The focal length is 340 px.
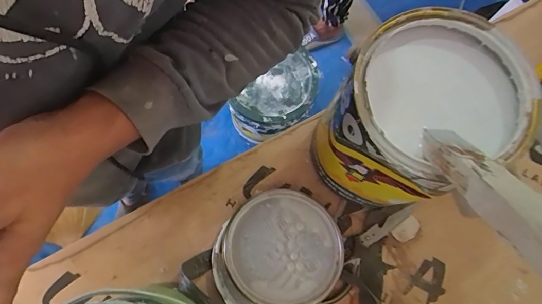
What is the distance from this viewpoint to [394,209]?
490 mm

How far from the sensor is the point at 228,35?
276 mm

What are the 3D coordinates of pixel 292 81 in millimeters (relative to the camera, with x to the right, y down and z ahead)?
(67, -228, 1133)

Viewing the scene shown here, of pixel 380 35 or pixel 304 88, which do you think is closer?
pixel 380 35

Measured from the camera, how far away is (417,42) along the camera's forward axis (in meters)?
0.341

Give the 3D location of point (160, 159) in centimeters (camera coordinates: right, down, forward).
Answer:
(-14.6, 1.1, 44.6)

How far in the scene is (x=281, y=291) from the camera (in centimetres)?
42.8

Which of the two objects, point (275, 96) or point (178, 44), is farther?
point (275, 96)

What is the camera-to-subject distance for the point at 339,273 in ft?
1.441

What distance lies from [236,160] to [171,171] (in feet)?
0.615

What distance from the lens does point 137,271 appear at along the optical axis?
1.451ft

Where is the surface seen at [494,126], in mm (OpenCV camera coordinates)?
(195, -22, 319)

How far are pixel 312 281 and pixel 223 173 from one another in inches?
7.38

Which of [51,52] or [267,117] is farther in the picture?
[267,117]

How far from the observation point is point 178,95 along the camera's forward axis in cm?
25.4

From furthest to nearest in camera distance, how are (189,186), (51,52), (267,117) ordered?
(267,117) → (189,186) → (51,52)

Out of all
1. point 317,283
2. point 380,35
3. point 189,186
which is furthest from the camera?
point 189,186

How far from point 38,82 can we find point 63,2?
2.76 inches

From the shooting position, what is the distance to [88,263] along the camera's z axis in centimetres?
43.8

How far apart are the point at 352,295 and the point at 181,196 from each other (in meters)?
0.265

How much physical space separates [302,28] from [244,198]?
0.246 metres

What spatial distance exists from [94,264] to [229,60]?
0.341 meters

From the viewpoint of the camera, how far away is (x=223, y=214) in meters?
0.471
